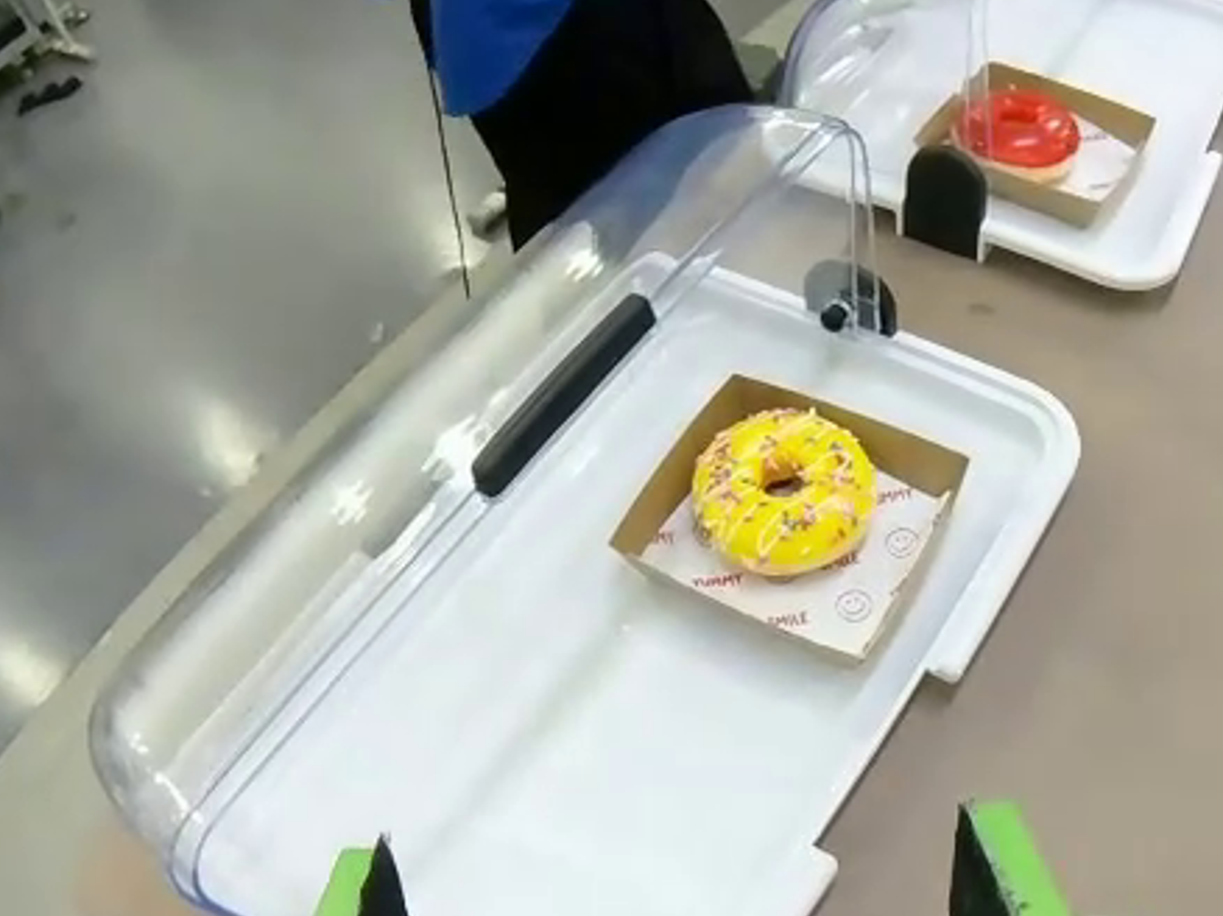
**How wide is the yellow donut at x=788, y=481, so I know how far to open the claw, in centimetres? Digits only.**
9.2

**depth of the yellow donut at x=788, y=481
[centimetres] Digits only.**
51.5

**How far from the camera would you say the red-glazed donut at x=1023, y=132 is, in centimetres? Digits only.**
63.2

